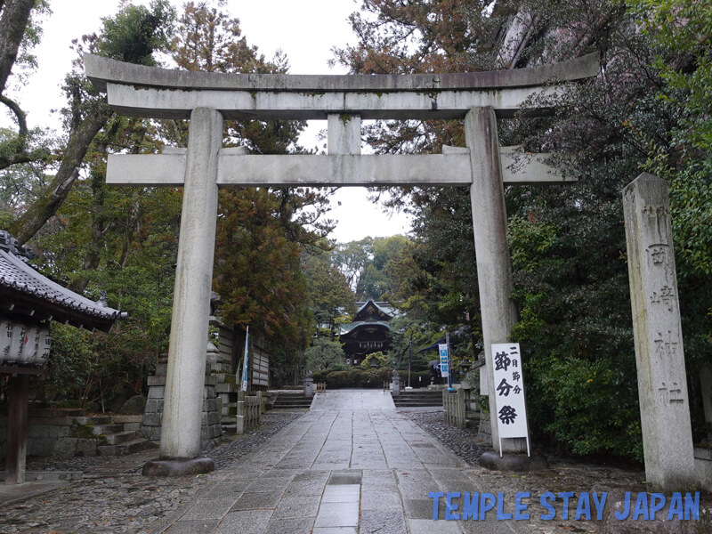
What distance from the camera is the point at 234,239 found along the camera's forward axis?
18234 mm

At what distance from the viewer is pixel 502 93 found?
300 inches

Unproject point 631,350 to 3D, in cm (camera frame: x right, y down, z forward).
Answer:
(315, 95, 569)

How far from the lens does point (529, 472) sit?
6.36m

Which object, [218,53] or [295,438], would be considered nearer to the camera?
[295,438]

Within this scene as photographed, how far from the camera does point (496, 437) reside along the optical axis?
266 inches

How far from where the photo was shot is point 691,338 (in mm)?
5125

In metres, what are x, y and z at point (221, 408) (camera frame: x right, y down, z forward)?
(-3.29, 3.46, 12.14)

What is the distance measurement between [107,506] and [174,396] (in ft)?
5.70

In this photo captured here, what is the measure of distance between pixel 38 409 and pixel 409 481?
7124mm

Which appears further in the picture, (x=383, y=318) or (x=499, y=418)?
(x=383, y=318)

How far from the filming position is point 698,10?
4.21 m

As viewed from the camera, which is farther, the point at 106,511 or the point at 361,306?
the point at 361,306

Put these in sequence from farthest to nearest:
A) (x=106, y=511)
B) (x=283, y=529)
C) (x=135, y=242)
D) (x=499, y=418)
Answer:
(x=135, y=242)
(x=499, y=418)
(x=106, y=511)
(x=283, y=529)

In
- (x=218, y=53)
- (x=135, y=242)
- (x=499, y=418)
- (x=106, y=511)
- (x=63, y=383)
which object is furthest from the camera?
(x=218, y=53)

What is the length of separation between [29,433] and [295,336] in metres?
13.5

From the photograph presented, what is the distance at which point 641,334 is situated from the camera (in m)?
4.62

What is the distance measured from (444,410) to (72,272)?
10.9 m

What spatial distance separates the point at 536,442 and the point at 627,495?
5.13 m

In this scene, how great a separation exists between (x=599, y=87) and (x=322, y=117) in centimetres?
390

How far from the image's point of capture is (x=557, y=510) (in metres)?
4.66

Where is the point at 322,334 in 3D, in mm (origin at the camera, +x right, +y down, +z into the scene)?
(-2524, 5082, 37625)

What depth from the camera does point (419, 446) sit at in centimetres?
924
